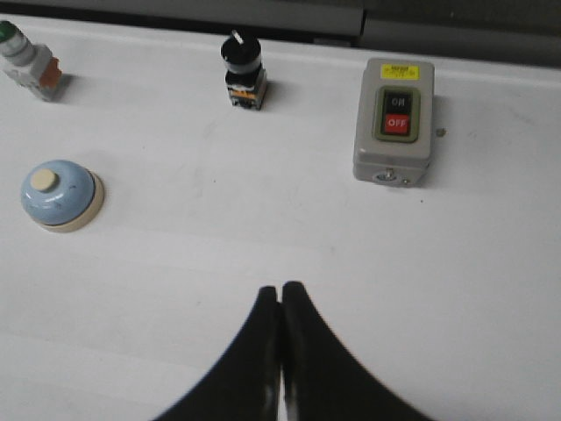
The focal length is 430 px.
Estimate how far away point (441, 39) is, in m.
0.421
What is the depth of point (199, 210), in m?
0.378
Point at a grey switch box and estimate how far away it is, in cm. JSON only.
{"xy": [394, 122], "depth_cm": 34.1}
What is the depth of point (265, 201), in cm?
37.8
